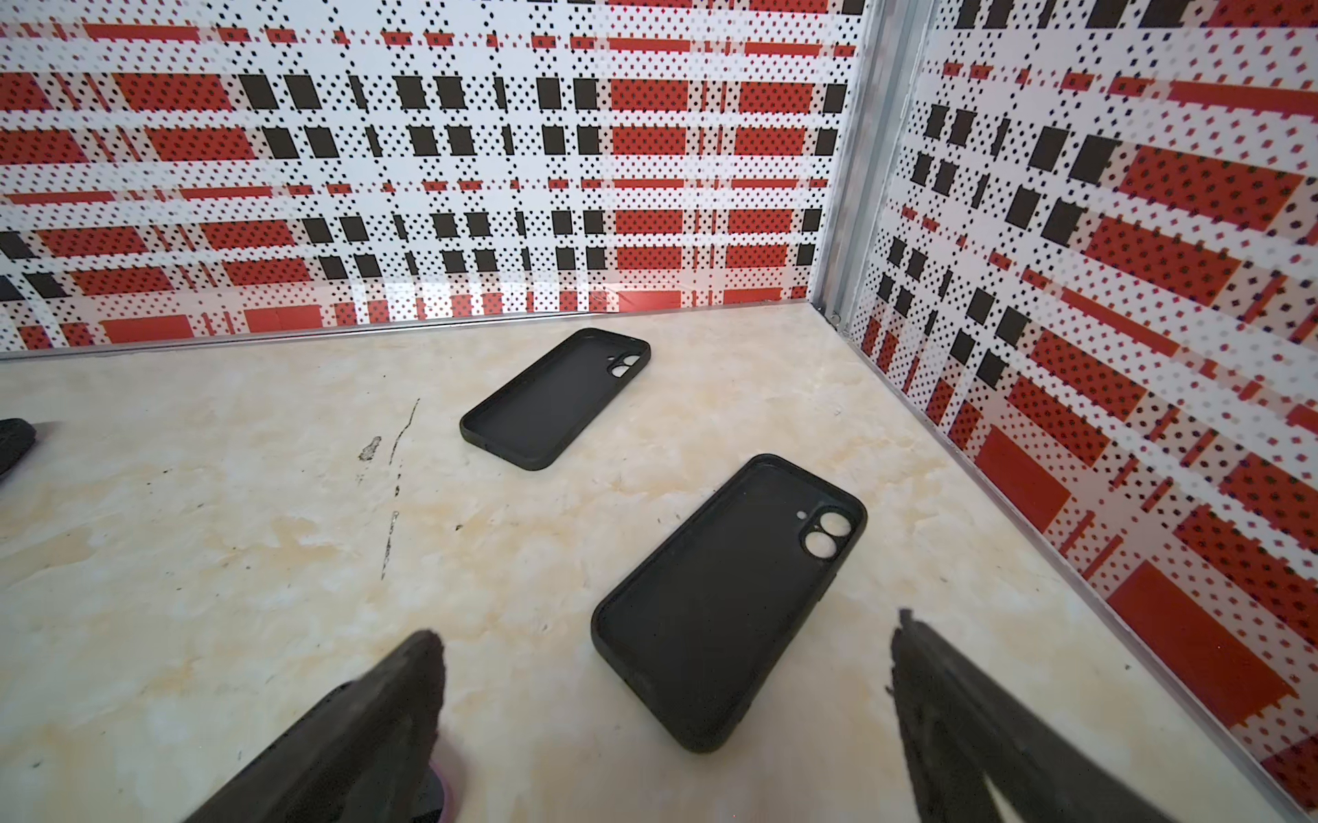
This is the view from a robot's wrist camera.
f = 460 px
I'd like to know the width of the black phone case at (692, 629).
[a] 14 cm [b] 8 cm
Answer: b
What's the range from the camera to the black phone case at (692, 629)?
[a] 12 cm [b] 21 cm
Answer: b
